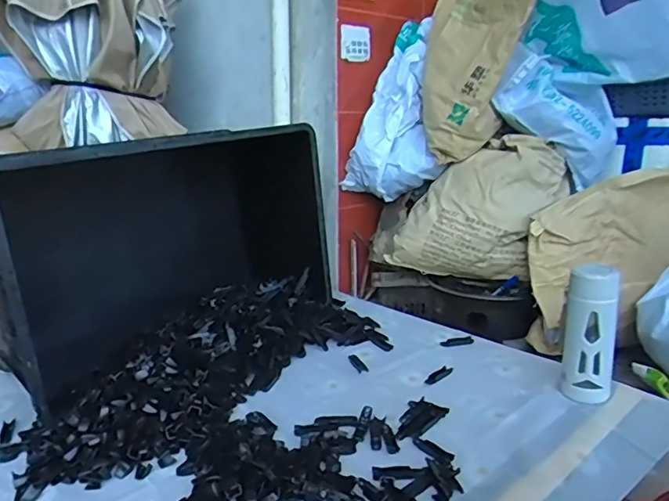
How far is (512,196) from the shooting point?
116.4cm

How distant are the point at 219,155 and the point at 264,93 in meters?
0.413

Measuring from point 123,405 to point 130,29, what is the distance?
105.3cm

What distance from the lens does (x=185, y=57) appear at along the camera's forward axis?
1813mm

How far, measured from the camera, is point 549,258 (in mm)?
1133

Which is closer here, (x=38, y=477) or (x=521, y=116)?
(x=38, y=477)

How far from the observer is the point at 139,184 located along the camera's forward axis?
3.948 feet

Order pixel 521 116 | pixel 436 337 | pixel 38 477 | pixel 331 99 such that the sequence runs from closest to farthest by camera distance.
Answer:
pixel 38 477
pixel 436 337
pixel 521 116
pixel 331 99

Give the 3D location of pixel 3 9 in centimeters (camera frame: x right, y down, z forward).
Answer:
(-86.6, -63.0, 141.0)

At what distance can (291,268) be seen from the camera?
1.314 m

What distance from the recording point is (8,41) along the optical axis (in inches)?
57.26

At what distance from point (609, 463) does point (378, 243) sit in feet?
2.591

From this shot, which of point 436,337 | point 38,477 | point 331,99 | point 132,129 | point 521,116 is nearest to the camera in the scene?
point 38,477

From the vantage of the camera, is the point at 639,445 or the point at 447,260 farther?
the point at 447,260

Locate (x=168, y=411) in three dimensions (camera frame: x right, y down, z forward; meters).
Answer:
(-0.246, 0.238, 0.797)

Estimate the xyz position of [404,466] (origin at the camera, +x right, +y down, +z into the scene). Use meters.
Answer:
(0.091, 0.280, 0.697)

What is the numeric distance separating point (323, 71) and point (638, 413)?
100.8 cm

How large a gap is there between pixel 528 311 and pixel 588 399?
1.250 ft

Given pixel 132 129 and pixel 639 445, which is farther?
pixel 132 129

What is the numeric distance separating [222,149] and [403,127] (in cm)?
44.7

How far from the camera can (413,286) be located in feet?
4.319

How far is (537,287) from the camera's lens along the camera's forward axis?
114.8cm

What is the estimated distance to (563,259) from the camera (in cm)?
112.7
